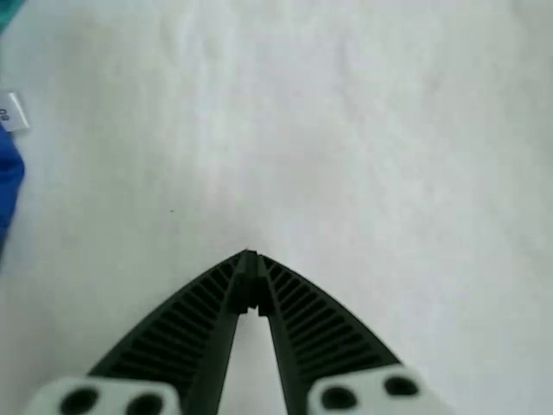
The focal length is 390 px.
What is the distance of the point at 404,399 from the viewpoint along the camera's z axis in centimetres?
7.3

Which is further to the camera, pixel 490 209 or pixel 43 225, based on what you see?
pixel 43 225

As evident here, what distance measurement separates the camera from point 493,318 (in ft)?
0.418

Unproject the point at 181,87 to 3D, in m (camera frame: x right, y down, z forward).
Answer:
(-0.034, -0.044, 0.143)

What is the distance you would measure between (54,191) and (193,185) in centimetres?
5.5

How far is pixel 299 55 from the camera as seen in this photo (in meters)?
0.137

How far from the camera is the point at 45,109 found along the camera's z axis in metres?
0.151

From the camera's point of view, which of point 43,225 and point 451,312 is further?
point 43,225

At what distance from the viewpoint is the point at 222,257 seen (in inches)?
5.51

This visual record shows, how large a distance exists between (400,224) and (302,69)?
6.3cm

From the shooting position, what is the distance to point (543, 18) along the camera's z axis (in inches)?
4.92

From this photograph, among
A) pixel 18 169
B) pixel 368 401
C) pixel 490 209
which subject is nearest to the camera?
pixel 368 401

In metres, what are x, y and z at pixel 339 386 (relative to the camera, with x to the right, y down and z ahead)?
(0.012, 0.034, 0.074)

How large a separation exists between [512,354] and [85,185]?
0.525 feet

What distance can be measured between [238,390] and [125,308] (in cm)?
5.1

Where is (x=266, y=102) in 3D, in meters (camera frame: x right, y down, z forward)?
(-0.003, -0.037, 0.138)

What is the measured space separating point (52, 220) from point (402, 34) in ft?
0.472

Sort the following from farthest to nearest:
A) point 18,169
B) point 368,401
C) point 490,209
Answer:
point 18,169 → point 490,209 → point 368,401

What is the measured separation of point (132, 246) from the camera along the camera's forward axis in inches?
5.70

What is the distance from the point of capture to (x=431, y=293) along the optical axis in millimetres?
130

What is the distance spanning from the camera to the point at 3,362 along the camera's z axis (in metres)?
0.152
